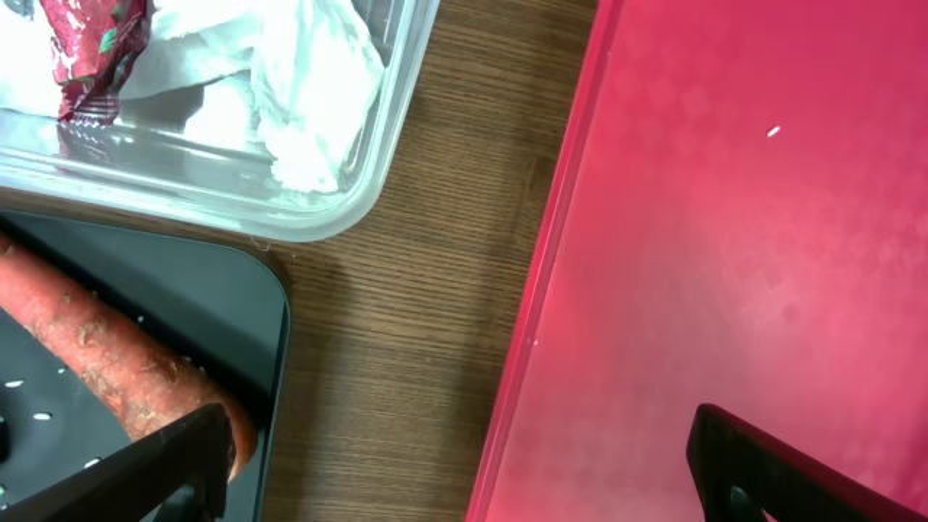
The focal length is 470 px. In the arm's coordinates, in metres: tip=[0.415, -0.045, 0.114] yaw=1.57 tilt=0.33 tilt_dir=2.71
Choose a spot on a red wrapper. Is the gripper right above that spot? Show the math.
Red wrapper: at (102, 26)
Spot straight below the gripper: (424, 292)
Gap right in the picture ≈ -0.102 m
Gap up in the picture ≈ 0.096 m
Picture right, in the arm's axes = (cos(yaw), sin(yaw)) = (cos(1.57), sin(1.57)) = (0.001, 1.000)
Picture up, in the arm's axes = (-sin(yaw), cos(yaw)) = (-1.000, 0.001)
Move = gap right × picture right + gap up × picture up = -0.102 × (0.001, 1.000) + 0.096 × (-1.000, 0.001) = (-0.096, -0.102) m
New position = tip + move = (0.415, -0.045) + (-0.096, -0.102) = (0.319, -0.147) m
Distance to move = √((-0.096)² + (-0.102)²) = 0.140 m
Lined up (within 0.02 m)? 0.140 ≥ 0.02, so no
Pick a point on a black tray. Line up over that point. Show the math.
Black tray: at (200, 292)
Spot straight below the gripper: (424, 292)
Gap right in the picture ≈ -0.096 m
Gap up in the picture ≈ 0.003 m
Picture right, in the arm's axes = (cos(yaw), sin(yaw)) = (cos(1.57), sin(1.57)) = (0.001, 1.000)
Picture up, in the arm's axes = (-sin(yaw), cos(yaw)) = (-1.000, 0.001)
Move = gap right × picture right + gap up × picture up = -0.096 × (0.001, 1.000) + 0.003 × (-1.000, 0.001) = (-0.003, -0.096) m
New position = tip + move = (0.415, -0.045) + (-0.003, -0.096) = (0.412, -0.141) m
Distance to move = √((-0.003)² + (-0.096)²) = 0.096 m
Lined up before the move (within 0.02 m)? 0.096 ≥ 0.02, so no
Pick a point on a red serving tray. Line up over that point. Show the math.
Red serving tray: at (727, 289)
Spot straight below the gripper: (424, 292)
Gap right in the picture ≈ 0.154 m
Gap up in the picture ≈ -0.002 m
Picture right, in the arm's axes = (cos(yaw), sin(yaw)) = (cos(1.57), sin(1.57)) = (0.001, 1.000)
Picture up, in the arm's axes = (-sin(yaw), cos(yaw)) = (-1.000, 0.001)
Move = gap right × picture right + gap up × picture up = 0.154 × (0.001, 1.000) + (-0.002) × (-1.000, 0.001) = (0.002, 0.154) m
New position = tip + move = (0.415, -0.045) + (0.002, 0.154) = (0.417, 0.109) m
Distance to move = √(0.002² + 0.154²) = 0.154 m
Lined up before the move (within 0.02 m)? 0.154 ≥ 0.02, so no
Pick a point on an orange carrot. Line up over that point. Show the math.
Orange carrot: at (147, 383)
Spot straight below the gripper: (424, 292)
Gap right in the picture ≈ -0.107 m
Gap up in the picture ≈ -0.026 m
Picture right, in the arm's axes = (cos(yaw), sin(yaw)) = (cos(1.57), sin(1.57)) = (0.001, 1.000)
Picture up, in the arm's axes = (-sin(yaw), cos(yaw)) = (-1.000, 0.001)
Move = gap right × picture right + gap up × picture up = -0.107 × (0.001, 1.000) + (-0.026) × (-1.000, 0.001) = (0.026, -0.107) m
New position = tip + move = (0.415, -0.045) + (0.026, -0.107) = (0.441, -0.152) m
Distance to move = √(0.026² + (-0.107)²) = 0.110 m
Lined up before the move (within 0.02 m)? 0.110 ≥ 0.02, so no
